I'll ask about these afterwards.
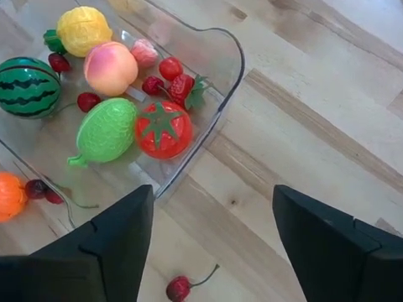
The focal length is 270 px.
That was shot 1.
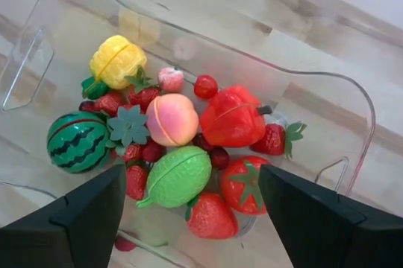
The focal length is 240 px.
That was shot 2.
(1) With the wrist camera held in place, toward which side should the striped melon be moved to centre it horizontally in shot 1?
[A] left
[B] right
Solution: B
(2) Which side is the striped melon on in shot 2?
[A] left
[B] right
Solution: A
